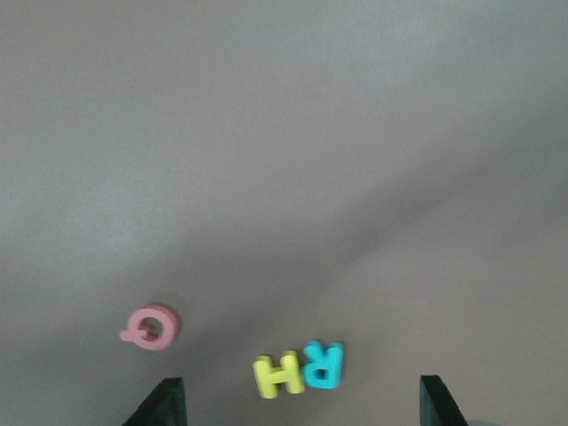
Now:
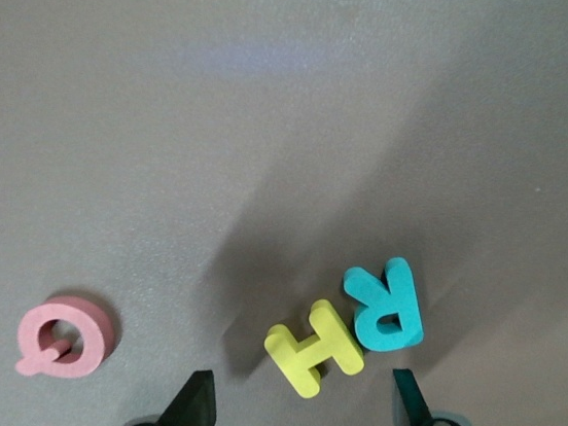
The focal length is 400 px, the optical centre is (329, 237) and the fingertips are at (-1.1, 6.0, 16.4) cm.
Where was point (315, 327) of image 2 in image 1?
[282, 363]
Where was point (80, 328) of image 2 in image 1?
[164, 325]
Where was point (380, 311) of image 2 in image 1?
[318, 366]
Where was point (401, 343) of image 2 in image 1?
[325, 385]
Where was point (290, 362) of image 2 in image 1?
[263, 377]
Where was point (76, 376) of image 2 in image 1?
[152, 349]
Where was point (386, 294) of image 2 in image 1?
[325, 359]
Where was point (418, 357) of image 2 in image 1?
[333, 395]
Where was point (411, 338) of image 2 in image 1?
[331, 384]
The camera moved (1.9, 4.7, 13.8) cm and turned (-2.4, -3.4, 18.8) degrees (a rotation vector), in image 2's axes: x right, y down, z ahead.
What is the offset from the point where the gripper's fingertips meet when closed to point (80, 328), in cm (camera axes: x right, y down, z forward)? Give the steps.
In image 1: (164, 325)
Lens distortion: small
Without the rotation = (164, 325) rotated by (2.4, 3.4, -18.8) degrees = (225, 349)
Disparity in x = 225 - 80 = 145 px
Pixels from centre = 225 - 329 = -104 px
Depth = (focal length * move right - pixels from centre * move ahead) / disparity = (400 * 1.9 - (-104) * 13.8) / 145 = (760 - (-1435.2)) / 145 = 2195.2 / 145 = 15.1 cm
Right of the camera = (x - centre x) * depth / focal length = (80 - 329) * 15.1 / 400 = -9.4 cm
Down from the camera = (y - centre y) * depth / focal length = (328 - 237) * 15.1 / 400 = 3.4 cm
Offset = (right, down, depth) - fingertips = (-9.4, 3.4, 15.1) - (-1.1, 6.0, 16.4) = (-8.3, -2.6, -1.3) cm
Would closing now pinch that exact spot? no
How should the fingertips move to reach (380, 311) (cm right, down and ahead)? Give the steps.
In image 1: (318, 366)
Lens distortion: small
Without the rotation = (318, 366) rotated by (2.4, 3.4, -18.8) degrees = (380, 341)
Disparity in y = 341 - 311 = 30 px
Pixels from centre = 341 - 237 = 104 px
Depth = (focal length * move down - pixels from centre * move ahead) / disparity = (400 * 4.7 - 104 * 13.8) / 30 = (1880 - 1435.2) / 30 = 444.8 / 30 = 14.8 cm
Right of the camera = (x - centre x) * depth / focal length = (380 - 329) * 14.8 / 400 = 1.9 cm
Down from the camera = (y - centre y) * depth / focal length = (311 - 237) * 14.8 / 400 = 2.7 cm
Offset = (right, down, depth) - fingertips = (1.9, 2.7, 14.8) - (-1.1, 6.0, 16.4) = (3.0, -3.3, -1.6) cm
Would closing now pinch that exact spot? no
